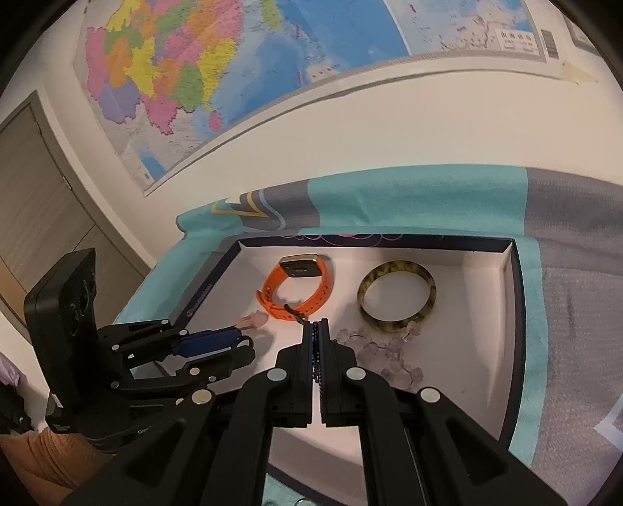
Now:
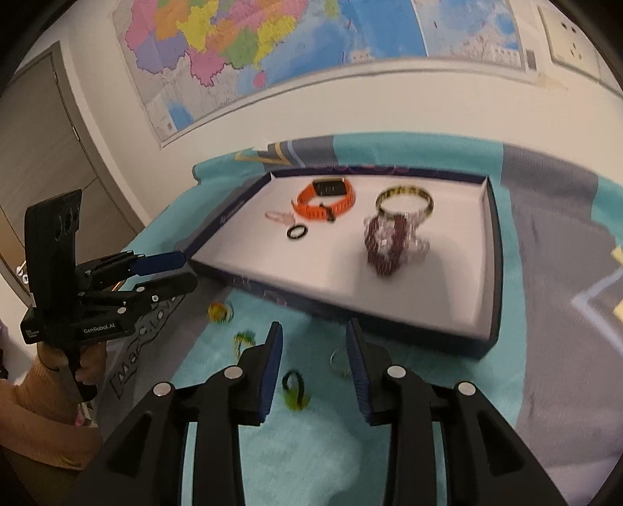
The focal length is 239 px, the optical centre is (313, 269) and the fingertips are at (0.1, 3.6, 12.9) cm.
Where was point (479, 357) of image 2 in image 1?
out of view
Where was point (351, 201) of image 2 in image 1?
[328, 288]
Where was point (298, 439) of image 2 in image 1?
out of view
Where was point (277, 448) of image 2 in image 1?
out of view
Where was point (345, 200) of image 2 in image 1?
[319, 289]
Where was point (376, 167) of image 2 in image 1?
[357, 235]
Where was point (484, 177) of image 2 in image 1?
[507, 240]
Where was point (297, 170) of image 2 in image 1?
[266, 239]
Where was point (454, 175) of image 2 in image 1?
[466, 240]
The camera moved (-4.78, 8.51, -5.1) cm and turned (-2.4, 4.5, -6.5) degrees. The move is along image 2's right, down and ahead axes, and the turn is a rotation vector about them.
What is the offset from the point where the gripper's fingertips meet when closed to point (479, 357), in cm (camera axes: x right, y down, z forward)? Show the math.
Match in image 1: out of view, so can't triangulate
Estimated depth ~ 11.0 cm
Right of the camera ~ 9.9 cm
Down from the camera ~ 5.3 cm
Offset = (right, down, depth) - fingertips = (9.9, 5.3, 11.0) - (0.1, 3.6, 12.9) = (9.8, 1.7, -1.9) cm
Is that point where the fingertips would close? no
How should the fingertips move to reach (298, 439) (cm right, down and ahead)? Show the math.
Match in image 1: out of view, so can't triangulate
Estimated depth ~ 11.8 cm
Right of the camera ~ -0.9 cm
Down from the camera ~ 10.3 cm
Offset = (right, down, depth) - fingertips = (-0.9, 10.3, 11.8) - (0.1, 3.6, 12.9) = (-1.0, 6.7, -1.1) cm
Is that point where the fingertips would close? no
